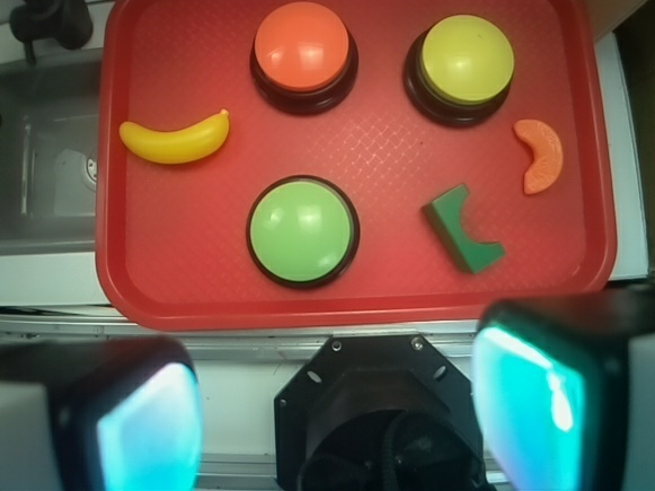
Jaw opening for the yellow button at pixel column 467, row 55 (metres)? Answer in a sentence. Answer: Side to side, the width of the yellow button at pixel column 467, row 55 is about 0.063 metres.
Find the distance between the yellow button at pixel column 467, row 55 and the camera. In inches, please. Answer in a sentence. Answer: The yellow button at pixel column 467, row 55 appears at a camera distance of 9.7 inches.
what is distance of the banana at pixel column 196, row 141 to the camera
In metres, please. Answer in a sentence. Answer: From the viewpoint of this photo, the banana at pixel column 196, row 141 is 0.259 metres away.
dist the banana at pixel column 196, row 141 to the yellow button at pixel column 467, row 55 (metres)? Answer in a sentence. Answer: The vector from the banana at pixel column 196, row 141 to the yellow button at pixel column 467, row 55 has a length of 0.195 metres.
